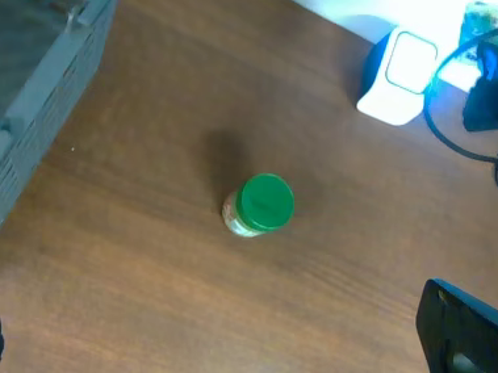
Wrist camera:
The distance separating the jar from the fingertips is 40.0 cm.
